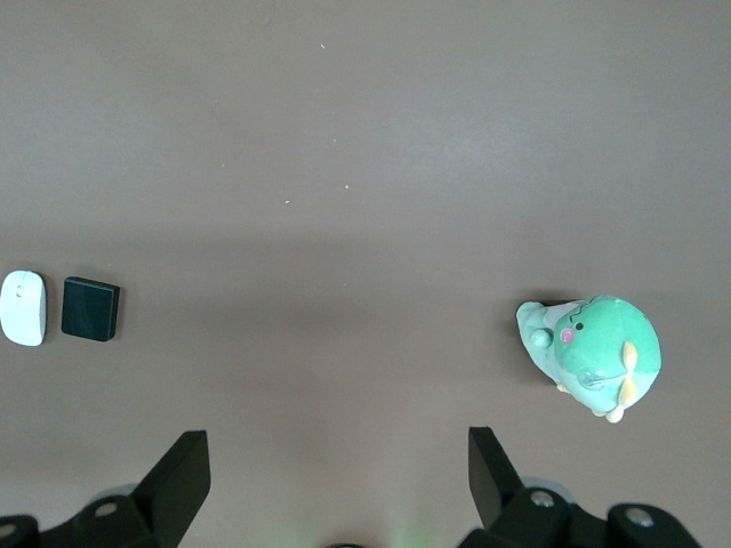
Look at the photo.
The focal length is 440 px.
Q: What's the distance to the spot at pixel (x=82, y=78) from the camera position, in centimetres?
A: 58.2
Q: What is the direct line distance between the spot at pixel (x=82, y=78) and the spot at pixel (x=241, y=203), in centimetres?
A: 26.5
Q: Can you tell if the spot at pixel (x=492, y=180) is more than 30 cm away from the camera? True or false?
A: true
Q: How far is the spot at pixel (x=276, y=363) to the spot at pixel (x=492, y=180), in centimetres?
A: 39.8
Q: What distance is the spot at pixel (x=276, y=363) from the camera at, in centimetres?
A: 64.8
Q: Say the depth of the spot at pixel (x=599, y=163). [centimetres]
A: 57.2
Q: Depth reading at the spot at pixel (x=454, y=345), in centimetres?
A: 63.0
